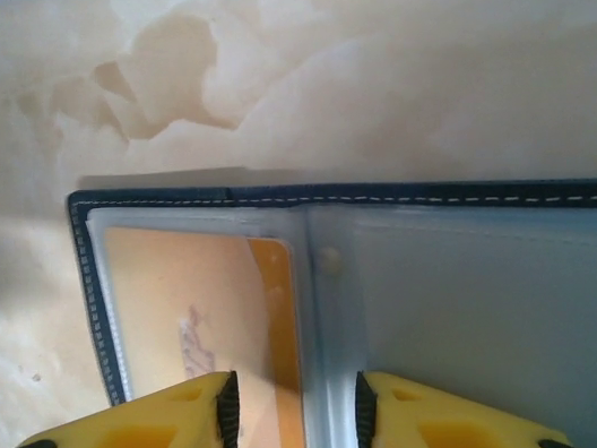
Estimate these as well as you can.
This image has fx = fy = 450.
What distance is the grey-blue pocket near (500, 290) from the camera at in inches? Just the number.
2.9

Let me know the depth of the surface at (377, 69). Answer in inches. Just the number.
3.3

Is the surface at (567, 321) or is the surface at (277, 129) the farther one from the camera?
surface at (277, 129)

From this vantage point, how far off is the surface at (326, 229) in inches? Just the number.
3.2

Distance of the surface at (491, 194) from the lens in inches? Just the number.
3.1

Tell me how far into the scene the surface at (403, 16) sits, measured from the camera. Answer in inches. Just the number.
3.1

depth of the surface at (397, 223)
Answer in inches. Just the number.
3.0

